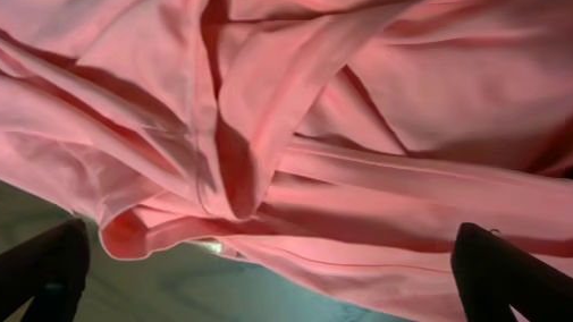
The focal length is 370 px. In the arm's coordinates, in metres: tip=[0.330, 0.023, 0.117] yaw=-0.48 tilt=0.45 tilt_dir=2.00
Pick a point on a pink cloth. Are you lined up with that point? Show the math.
Pink cloth: pixel (293, 112)
Going straight down, the gripper lands at: (346, 151)
Error right in the image ≈ -0.031 m
Error up in the image ≈ 0.018 m
Image right, in the arm's axes = (cos(yaw), sin(yaw)) = (cos(-0.48), sin(-0.48)) = (0.887, -0.462)
Image up, in the arm's axes = (-sin(yaw), cos(yaw)) = (0.462, 0.887)
Move = error right · image right + error up · image up = -0.031 · (0.887, -0.462) + 0.018 · (0.462, 0.887) = (-0.019, 0.030) m
Goal = tip + move = (0.330, 0.023) + (-0.019, 0.030) = (0.311, 0.053) m
Distance to move = √((-0.019)² + 0.030²) = 0.036 m
Lined up (within 0.02 m)? 0.036 ≥ 0.02, so no
